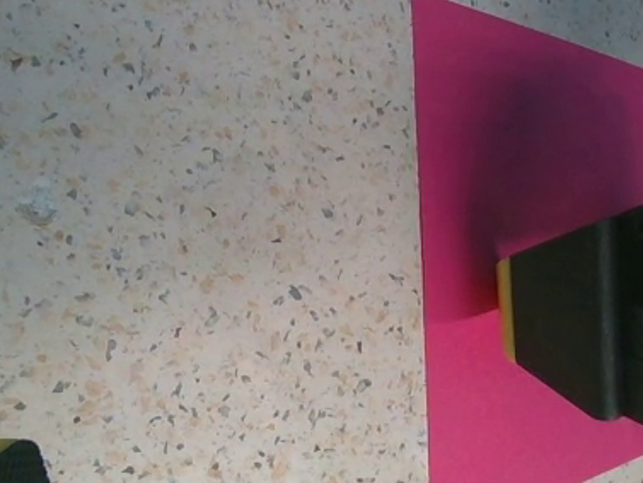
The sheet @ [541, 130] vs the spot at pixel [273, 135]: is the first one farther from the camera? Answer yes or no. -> yes
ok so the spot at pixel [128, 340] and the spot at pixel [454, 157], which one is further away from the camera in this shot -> the spot at pixel [454, 157]
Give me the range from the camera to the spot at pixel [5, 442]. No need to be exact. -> roughly 9 cm
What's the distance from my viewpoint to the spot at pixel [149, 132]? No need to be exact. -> roughly 17 cm
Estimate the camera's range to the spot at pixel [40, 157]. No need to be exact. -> roughly 15 cm
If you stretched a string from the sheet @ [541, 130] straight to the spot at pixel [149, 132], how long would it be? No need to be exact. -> roughly 17 cm
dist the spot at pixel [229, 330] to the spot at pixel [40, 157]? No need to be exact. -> roughly 6 cm
